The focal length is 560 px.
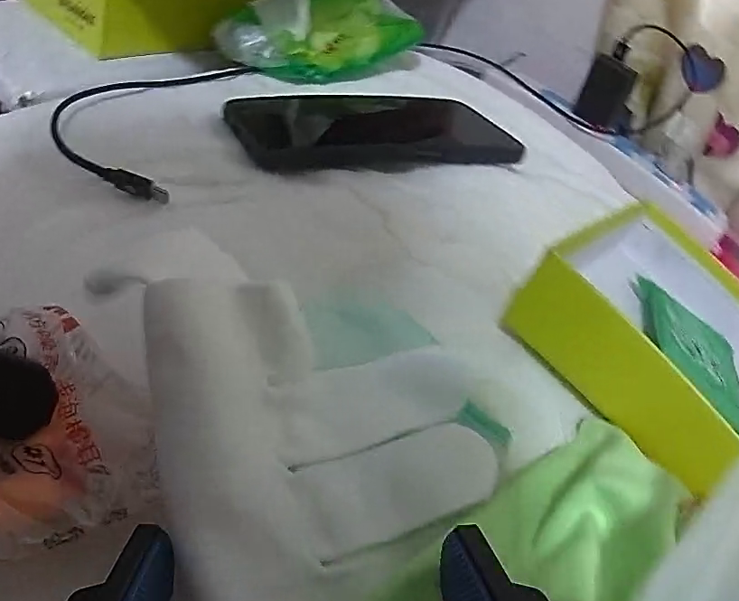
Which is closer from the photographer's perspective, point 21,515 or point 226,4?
point 21,515

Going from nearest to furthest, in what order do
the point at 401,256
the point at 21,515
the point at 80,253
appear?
the point at 21,515
the point at 80,253
the point at 401,256

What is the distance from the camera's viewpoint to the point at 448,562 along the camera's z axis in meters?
0.107

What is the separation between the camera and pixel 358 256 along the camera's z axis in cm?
21.5

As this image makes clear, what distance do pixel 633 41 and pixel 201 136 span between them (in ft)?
1.348

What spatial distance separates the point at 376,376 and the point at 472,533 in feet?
0.200

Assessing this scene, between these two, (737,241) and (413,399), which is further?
(737,241)

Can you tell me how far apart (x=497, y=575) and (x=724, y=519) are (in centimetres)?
6.1

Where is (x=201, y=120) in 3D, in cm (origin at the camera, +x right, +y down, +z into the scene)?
(-8.4, -9.6, 27.0)

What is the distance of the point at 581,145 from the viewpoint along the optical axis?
0.447 meters

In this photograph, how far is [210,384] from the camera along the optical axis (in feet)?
0.374

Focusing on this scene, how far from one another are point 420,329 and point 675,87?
0.430 m

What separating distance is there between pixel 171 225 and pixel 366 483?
0.408 feet

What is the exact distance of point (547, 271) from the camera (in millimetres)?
181

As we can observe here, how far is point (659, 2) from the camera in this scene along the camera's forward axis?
0.419m

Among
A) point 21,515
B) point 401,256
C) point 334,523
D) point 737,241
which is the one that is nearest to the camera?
point 21,515

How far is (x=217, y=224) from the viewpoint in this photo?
20.6 centimetres

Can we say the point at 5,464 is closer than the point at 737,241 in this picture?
Yes

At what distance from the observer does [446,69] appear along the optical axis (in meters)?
0.439

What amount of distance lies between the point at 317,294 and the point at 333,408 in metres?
0.058

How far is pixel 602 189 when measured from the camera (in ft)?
1.223

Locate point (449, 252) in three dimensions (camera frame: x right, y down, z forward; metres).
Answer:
(0.034, -0.021, 0.234)

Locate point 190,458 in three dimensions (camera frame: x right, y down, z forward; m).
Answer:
(-0.037, 0.032, 0.108)
